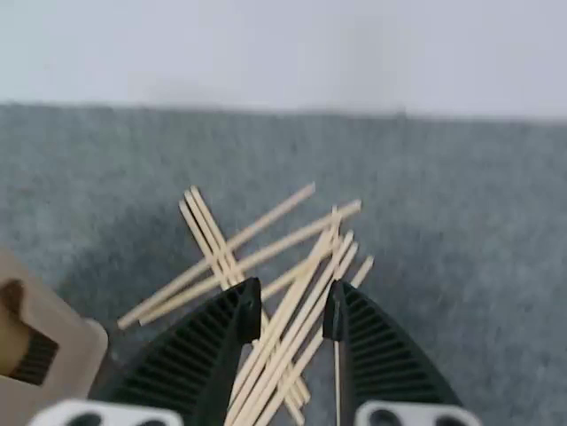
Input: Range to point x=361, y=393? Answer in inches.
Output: ~3 inches
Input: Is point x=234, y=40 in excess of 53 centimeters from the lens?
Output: no
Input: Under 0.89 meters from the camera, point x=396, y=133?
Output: yes
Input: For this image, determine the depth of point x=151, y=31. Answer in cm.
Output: ~37 centimeters
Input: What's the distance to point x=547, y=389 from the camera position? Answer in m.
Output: ~0.27 meters
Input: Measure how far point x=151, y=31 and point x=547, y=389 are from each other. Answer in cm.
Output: ~42 centimeters
